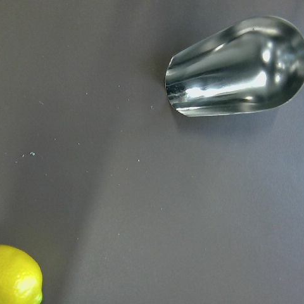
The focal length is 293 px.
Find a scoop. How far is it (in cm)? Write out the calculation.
Location: (239, 66)
Edge pixels: (250, 18), (268, 109)
Span in pixels = √((268 − 250)² + (109 − 18)²) = 93 px
Real span ≈ 9.6 cm
Depth = focal length × real span / span in pixels = 293 × 9.6 / 93 = 30.2 cm
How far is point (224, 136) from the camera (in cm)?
33.7
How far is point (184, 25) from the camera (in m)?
0.334
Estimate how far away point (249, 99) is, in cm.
31.2
